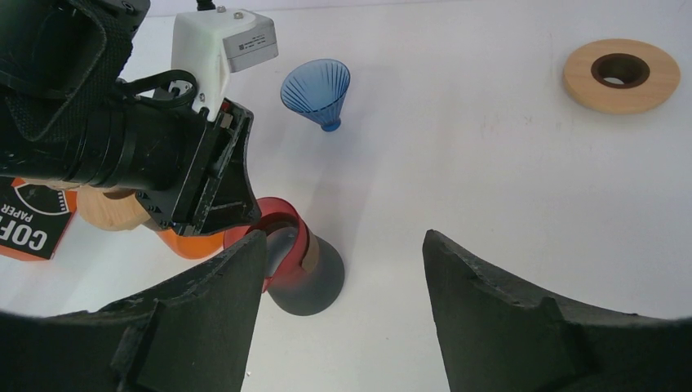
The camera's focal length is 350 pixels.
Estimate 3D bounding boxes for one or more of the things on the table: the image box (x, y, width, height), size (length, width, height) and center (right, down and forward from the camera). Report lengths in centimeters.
- round wooden ring stand: [563, 39, 118, 75]; [11.4, 11.4, 2.9]; [33.4, -14.4, 43.2] cm
- blue plastic cone dripper: [281, 59, 69, 72]; [9.4, 8.9, 7.8]; [-3.4, -12.4, 49.1] cm

